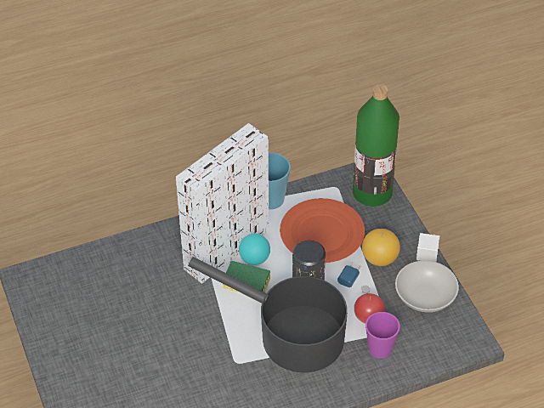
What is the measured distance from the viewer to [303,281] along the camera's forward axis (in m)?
2.673

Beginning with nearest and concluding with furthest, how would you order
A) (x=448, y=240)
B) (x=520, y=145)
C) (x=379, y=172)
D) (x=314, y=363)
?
(x=314, y=363) < (x=379, y=172) < (x=448, y=240) < (x=520, y=145)

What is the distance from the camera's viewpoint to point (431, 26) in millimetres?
4700

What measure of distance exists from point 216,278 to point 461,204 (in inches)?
65.36

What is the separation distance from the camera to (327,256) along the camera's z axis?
110.49 inches

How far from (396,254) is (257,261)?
290mm

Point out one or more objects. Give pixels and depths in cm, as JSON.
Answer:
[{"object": "sponge", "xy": [249, 275], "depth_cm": 275.2}, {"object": "pot", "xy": [294, 319], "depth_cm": 270.7}]

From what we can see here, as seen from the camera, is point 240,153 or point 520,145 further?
point 520,145

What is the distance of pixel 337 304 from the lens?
105.10 inches

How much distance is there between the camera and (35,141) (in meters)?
4.336

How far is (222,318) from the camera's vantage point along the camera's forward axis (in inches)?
106.87

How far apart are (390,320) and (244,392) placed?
1.053ft

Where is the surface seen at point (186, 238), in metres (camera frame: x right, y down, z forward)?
(-0.173, 0.070, 2.703)

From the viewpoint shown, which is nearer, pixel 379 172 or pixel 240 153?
pixel 240 153

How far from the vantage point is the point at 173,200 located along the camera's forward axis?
4.164m

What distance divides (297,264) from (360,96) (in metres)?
1.882

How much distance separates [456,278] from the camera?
2.736 metres

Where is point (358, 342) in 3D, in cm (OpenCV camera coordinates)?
(17.3, 27.7, 267.4)
